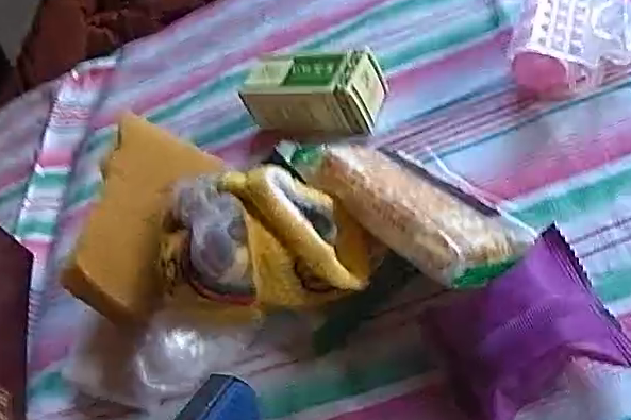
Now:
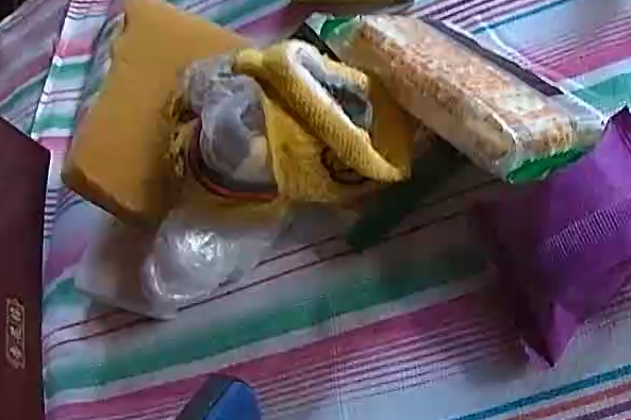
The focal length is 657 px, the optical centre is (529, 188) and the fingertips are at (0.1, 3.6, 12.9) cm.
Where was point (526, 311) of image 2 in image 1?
[470, 399]
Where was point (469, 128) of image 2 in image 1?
[419, 243]
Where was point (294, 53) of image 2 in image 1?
[271, 176]
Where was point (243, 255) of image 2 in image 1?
[221, 353]
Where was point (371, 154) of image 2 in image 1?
[336, 266]
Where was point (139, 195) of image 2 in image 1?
[131, 295]
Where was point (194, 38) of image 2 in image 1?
[180, 159]
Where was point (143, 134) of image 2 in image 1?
[135, 241]
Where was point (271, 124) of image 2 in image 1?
[251, 236]
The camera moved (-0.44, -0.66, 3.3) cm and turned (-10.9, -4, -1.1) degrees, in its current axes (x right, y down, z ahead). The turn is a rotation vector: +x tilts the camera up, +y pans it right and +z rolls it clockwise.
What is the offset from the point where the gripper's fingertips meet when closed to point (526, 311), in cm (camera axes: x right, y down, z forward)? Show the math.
In image 1: (470, 399)
Lens distortion: too large to triangulate
Depth by eye ≈ 18.1 cm
Right of the camera = (x - centre x) · depth / focal length = (526 - 529) · 18.1 / 657 = -0.1 cm
Down from the camera = (y - centre y) · depth / focal length = (311 - 188) · 18.1 / 657 = 3.4 cm
From the fingertips = (right, down, depth) - fingertips = (-0.1, 3.4, 18.1) - (0.1, 3.6, 12.9) = (-0.2, -0.2, 5.2) cm
Would closing now pinch that exact spot? no
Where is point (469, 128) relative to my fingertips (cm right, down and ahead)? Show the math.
In image 1: (419, 243)
Lens distortion: too large to triangulate
Depth by eye ≈ 18.8 cm
Right of the camera = (x - centre x) · depth / focal length = (469 - 529) · 18.8 / 657 = -1.7 cm
Down from the camera = (y - centre y) · depth / focal length = (128 - 188) · 18.8 / 657 = -1.7 cm
From the fingertips = (right, down, depth) - fingertips = (-1.7, -1.7, 18.8) - (0.1, 3.6, 12.9) = (-1.8, -5.3, 5.9) cm
Would closing now pinch that exact spot? no
